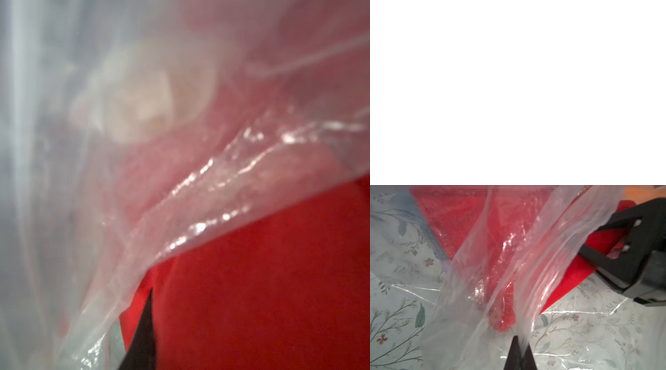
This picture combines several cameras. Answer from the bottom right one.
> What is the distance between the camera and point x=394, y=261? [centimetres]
21.4 cm
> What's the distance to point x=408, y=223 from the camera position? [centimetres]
24.0 cm
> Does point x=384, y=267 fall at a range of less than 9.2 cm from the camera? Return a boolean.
False
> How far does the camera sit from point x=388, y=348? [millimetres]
177 mm
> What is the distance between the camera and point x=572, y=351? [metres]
0.221 m
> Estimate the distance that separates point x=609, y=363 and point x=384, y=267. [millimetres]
438 mm
